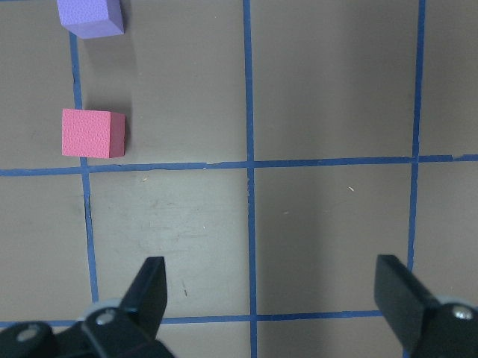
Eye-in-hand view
[request] After a left-right mirror of this image, would the pinkish-red block at (92, 133) sit in the left or right half?
[reply] Right
[request] Seen from the wrist camera, if the arm fetches the pinkish-red block at (92, 133) and brings it back to the gripper's starting point, is the trip out a move to the left?
[reply] Yes
